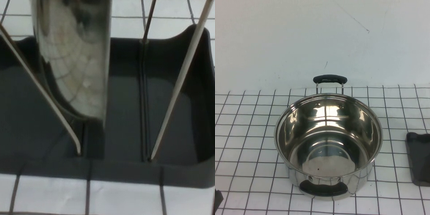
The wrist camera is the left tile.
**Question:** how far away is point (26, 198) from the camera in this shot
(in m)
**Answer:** 0.301

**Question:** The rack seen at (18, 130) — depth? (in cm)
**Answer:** 34.8

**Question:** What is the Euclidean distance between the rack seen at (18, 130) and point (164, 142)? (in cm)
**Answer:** 11.3

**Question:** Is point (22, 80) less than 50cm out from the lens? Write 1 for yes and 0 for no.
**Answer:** 1

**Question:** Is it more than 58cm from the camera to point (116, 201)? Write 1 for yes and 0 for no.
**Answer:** 0

